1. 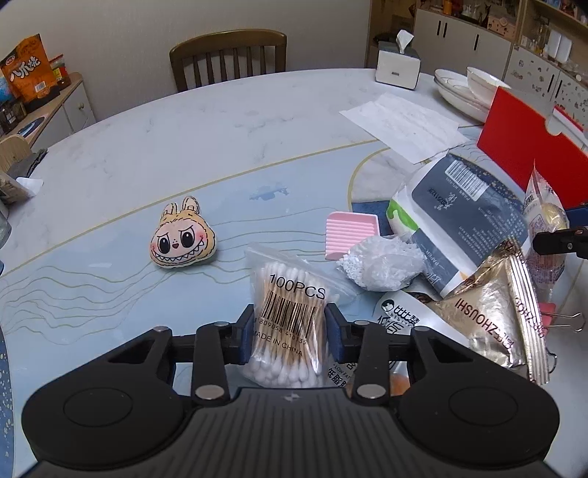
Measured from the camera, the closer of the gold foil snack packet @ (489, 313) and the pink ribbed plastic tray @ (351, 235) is the gold foil snack packet.
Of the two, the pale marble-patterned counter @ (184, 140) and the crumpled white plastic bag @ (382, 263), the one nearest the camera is the crumpled white plastic bag.
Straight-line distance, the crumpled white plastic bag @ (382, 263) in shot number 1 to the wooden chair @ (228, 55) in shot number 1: 1.12 meters.
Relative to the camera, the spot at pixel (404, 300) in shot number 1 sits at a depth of 0.17 meters.
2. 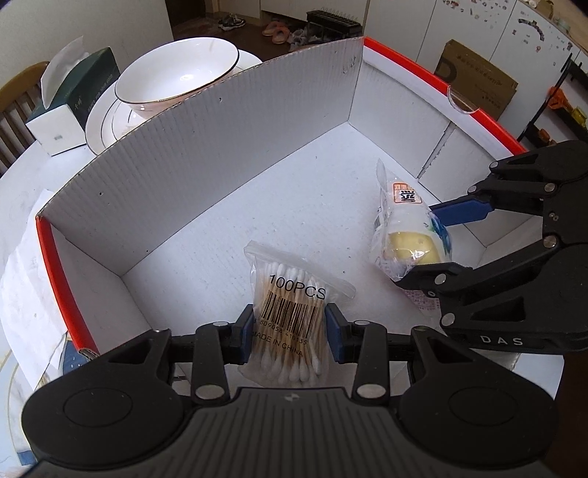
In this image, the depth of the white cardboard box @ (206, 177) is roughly 0.20 meters.
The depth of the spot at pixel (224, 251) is 0.22 meters.
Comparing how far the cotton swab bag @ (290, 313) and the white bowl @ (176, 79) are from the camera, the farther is the white bowl.
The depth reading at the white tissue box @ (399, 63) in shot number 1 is 0.43 meters.
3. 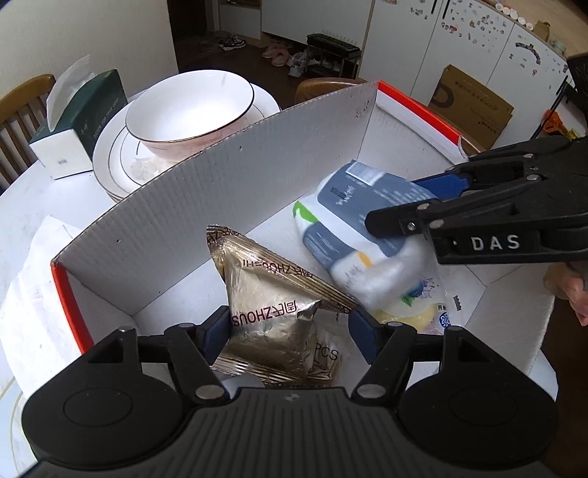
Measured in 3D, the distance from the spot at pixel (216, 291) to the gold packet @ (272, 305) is 0.09 meters.
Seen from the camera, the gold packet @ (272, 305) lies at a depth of 0.14 meters.
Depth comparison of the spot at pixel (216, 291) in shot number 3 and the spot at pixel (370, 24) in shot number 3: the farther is the spot at pixel (370, 24) in shot number 3.
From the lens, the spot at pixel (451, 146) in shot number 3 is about 0.19 meters away.
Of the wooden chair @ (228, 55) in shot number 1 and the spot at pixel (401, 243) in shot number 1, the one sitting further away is the wooden chair @ (228, 55) in shot number 1.
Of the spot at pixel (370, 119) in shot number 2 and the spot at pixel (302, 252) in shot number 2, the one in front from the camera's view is the spot at pixel (302, 252) in shot number 2.
